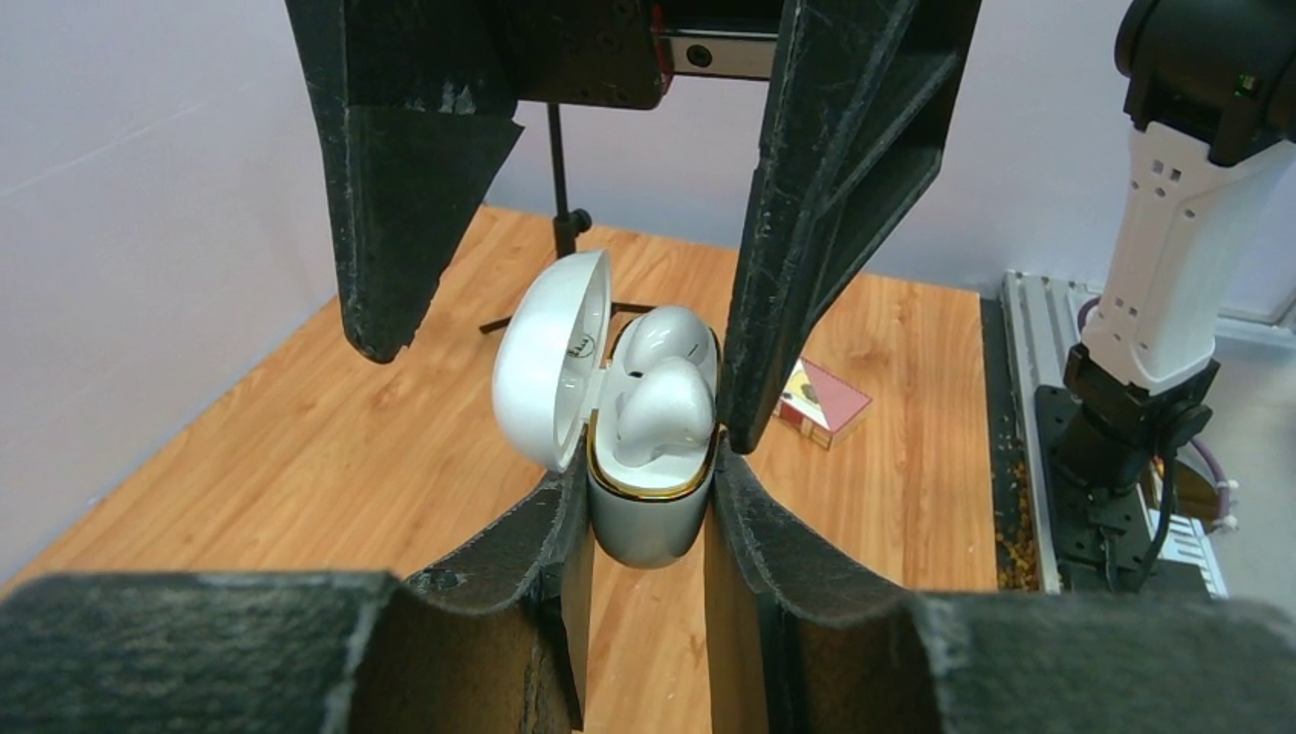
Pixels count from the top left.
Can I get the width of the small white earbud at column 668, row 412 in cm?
Approximately 1.6 cm
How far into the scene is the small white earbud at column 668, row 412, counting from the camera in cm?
Approximately 10.5 cm
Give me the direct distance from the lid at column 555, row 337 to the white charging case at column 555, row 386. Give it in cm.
Approximately 0.9 cm
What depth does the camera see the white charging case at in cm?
Approximately 10.2 cm
